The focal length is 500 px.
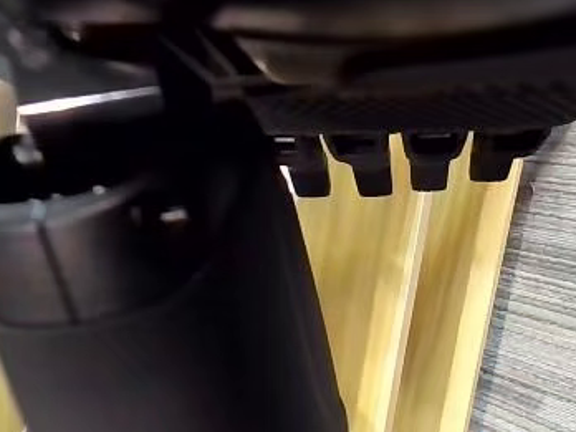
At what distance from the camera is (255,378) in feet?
0.174

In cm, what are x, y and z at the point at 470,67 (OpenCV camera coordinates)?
(1.9, -1.5, 5.0)

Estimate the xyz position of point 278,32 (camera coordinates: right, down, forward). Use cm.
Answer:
(-0.1, -1.7, 4.8)

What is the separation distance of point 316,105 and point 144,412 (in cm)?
3.8

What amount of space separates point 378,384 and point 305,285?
387 millimetres

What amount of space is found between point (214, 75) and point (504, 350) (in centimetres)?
63.8

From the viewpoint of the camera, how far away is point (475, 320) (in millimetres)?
540

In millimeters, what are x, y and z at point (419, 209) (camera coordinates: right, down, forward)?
(110, -6, 407)

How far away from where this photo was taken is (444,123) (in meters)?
0.069

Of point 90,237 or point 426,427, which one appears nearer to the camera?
point 90,237

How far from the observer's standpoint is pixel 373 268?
1.366 ft

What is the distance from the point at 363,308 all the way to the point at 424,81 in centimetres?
37.8

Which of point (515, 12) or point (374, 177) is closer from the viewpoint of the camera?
point (515, 12)

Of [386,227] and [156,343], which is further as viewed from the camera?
[386,227]

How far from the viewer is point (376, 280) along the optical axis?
1.370ft

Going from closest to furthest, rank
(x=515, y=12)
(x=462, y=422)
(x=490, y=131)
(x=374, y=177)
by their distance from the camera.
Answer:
(x=515, y=12)
(x=490, y=131)
(x=374, y=177)
(x=462, y=422)

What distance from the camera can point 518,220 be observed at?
23.23 inches

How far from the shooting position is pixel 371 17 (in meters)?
0.046

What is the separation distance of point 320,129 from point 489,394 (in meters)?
0.643

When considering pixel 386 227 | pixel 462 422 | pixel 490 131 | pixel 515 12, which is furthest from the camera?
pixel 462 422

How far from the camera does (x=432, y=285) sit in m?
0.557

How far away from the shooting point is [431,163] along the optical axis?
5.31 inches

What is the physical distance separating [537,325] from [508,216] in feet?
0.475
